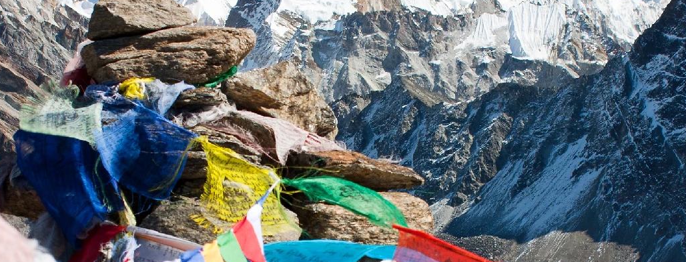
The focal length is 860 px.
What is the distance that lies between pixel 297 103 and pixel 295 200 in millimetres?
2429

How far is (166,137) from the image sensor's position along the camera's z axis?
7457 mm

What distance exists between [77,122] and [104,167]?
424mm

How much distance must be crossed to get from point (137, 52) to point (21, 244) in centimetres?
703

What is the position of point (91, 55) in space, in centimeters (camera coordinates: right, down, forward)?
(-277, -84, 965)

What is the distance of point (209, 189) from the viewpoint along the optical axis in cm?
766

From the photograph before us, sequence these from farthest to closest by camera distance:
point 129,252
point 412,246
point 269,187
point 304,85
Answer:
point 304,85 > point 269,187 > point 129,252 > point 412,246

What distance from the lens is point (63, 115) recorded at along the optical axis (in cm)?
715

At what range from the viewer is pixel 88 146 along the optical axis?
720 cm

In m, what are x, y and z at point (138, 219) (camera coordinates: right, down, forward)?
(-1.78, 0.76, 7.65)

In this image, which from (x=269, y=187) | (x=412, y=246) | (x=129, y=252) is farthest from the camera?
(x=269, y=187)

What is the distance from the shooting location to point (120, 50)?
9.68m

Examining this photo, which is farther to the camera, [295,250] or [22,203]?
[22,203]

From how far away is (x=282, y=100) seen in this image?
1033cm

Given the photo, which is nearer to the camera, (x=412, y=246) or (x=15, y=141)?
(x=412, y=246)

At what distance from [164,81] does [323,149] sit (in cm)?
185

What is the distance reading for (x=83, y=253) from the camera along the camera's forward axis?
6.99 m

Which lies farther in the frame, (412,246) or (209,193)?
(209,193)

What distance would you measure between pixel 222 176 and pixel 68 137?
1.35 meters

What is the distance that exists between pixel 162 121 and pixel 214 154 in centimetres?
54

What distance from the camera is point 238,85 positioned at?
32.3ft

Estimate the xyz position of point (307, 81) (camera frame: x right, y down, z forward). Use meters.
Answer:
(-0.45, -0.64, 11.00)

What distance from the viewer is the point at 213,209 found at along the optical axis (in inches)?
297
